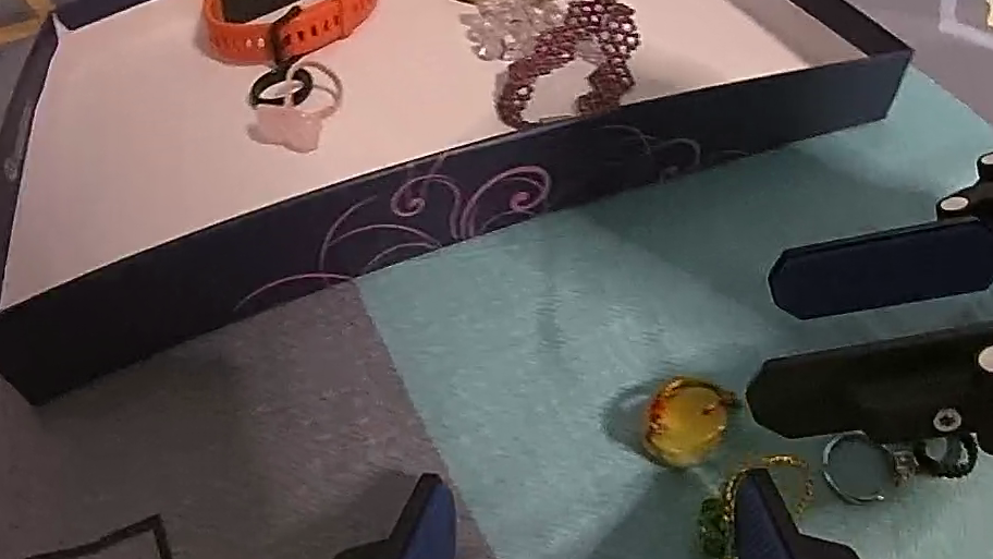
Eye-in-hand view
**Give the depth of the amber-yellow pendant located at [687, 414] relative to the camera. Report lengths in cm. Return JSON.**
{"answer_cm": 13.6}

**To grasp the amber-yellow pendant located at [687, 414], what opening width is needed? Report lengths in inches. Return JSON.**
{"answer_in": 0.7}

